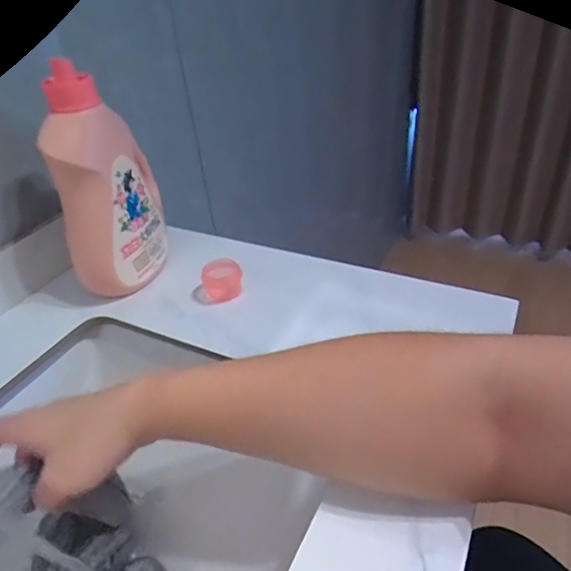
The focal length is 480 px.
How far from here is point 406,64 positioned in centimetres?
141.8

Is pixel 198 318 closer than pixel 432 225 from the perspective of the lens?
Yes

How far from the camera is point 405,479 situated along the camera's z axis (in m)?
0.30

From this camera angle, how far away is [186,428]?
332mm

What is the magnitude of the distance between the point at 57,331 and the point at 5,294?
0.07 m

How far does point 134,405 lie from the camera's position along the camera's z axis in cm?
33.2

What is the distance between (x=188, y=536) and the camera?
0.42m

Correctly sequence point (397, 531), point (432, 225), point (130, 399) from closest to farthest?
point (397, 531), point (130, 399), point (432, 225)

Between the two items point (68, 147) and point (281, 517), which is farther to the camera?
point (68, 147)

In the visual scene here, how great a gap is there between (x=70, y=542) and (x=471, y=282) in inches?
86.62

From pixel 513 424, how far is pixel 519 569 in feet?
1.60

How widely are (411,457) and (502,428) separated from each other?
5.7 centimetres

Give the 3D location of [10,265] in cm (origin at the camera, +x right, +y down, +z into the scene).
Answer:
(-29.3, -2.1, 50.8)

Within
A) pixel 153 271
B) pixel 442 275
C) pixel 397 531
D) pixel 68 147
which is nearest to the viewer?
pixel 397 531

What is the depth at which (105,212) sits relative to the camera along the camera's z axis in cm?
46.1

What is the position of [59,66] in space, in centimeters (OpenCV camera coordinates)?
(-20.2, -19.5, 42.5)

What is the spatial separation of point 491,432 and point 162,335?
308 mm

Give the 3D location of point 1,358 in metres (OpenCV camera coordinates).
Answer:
(-0.289, 0.074, 0.485)

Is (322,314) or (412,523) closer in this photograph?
(412,523)

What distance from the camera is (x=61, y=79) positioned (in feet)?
1.40

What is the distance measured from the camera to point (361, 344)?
328 mm

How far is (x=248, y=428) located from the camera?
326 mm

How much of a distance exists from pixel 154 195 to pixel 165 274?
0.303 feet
